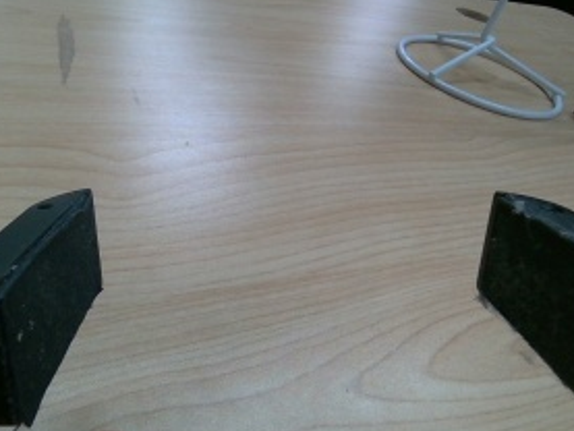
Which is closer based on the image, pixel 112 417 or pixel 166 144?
pixel 112 417

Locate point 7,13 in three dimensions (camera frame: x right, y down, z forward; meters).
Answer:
(-0.172, -0.124, 0.255)

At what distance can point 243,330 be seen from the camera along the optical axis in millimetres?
140

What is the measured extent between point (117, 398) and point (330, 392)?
0.060m

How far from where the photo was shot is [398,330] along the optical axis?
157mm

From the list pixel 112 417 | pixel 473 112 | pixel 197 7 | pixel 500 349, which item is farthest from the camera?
pixel 197 7

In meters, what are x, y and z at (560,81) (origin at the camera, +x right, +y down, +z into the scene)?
(0.242, -0.119, 0.420)

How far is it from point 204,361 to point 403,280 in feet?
0.276

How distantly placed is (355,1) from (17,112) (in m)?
0.377

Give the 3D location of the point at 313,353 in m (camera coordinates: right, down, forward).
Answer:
(0.008, 0.043, 0.141)

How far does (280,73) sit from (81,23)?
131 millimetres

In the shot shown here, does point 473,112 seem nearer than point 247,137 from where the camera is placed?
No

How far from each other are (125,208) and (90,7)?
204 millimetres

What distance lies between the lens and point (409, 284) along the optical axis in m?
0.175

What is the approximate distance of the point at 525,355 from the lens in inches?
6.46

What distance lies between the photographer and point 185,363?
0.127 meters

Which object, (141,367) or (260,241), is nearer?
(141,367)

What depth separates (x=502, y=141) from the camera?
0.962ft

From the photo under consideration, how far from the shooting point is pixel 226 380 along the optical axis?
12.7cm

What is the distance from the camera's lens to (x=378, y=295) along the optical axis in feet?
0.548

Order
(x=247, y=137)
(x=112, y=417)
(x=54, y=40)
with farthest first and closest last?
1. (x=54, y=40)
2. (x=247, y=137)
3. (x=112, y=417)

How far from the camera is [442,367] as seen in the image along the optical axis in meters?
0.151

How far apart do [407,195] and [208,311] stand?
120mm
